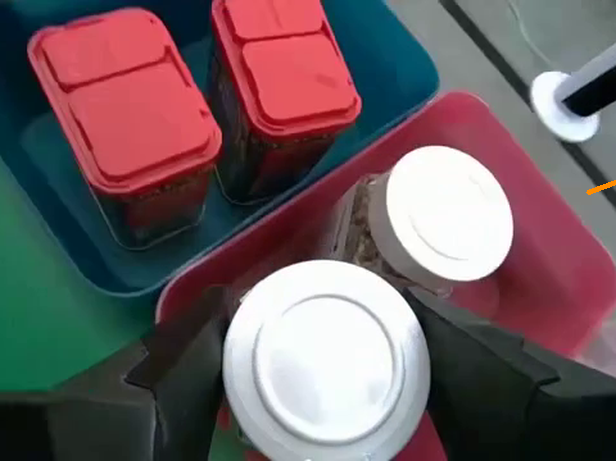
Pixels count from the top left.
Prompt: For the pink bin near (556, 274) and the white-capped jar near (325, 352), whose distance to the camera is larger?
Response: The pink bin.

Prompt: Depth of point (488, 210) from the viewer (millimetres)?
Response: ~132 mm.

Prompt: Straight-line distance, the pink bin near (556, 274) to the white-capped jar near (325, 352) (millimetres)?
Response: ~172 mm.

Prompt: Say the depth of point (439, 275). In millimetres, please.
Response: ~122 mm.

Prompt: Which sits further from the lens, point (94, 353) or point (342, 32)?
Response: Point (342, 32).

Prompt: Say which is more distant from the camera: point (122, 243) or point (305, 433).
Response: Point (122, 243).

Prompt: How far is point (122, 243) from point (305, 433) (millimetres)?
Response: ~154 mm.

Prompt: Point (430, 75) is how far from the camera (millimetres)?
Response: ~204 mm.

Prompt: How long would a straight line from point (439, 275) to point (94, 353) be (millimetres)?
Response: ~157 mm.

